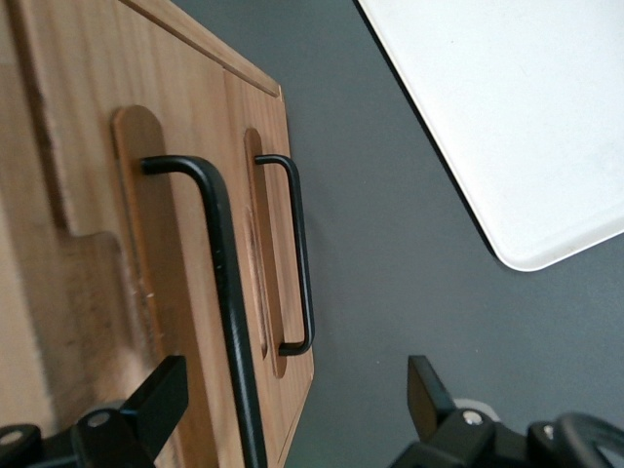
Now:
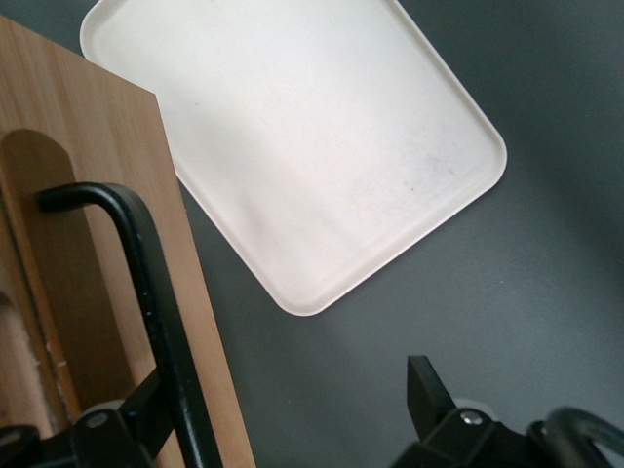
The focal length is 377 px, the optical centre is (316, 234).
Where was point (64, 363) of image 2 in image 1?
moved
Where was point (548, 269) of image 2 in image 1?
out of view
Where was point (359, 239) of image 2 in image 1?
[594, 203]
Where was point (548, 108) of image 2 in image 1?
out of view
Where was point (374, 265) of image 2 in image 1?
[604, 231]
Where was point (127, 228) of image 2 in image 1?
moved
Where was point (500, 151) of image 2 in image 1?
out of view
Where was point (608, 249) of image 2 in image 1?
out of view
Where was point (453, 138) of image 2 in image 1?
out of view
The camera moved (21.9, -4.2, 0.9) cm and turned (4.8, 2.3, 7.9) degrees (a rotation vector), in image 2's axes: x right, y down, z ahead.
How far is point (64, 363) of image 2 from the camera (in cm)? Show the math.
Match in image 1: it moved, so can't triangulate
Depth by eye ≈ 12.5 cm
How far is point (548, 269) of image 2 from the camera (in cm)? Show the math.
Match in image 1: out of view, so can't triangulate
Depth by eye ≈ 36.3 cm
